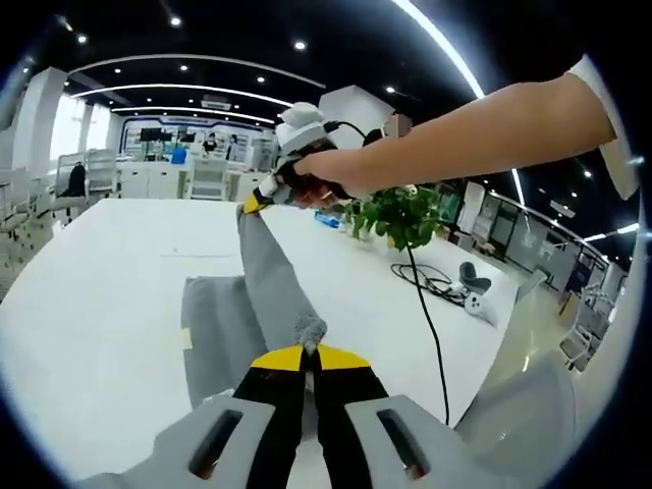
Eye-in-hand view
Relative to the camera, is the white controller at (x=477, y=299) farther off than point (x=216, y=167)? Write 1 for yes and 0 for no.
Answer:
0
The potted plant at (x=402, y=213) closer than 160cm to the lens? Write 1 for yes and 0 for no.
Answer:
1
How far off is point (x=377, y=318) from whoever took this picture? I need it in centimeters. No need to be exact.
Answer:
43cm or so.
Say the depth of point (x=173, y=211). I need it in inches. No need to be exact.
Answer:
Roughly 28in from the viewpoint.
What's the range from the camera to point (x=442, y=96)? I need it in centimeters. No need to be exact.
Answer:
Its depth is about 259cm.
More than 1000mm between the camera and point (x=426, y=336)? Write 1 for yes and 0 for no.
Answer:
0
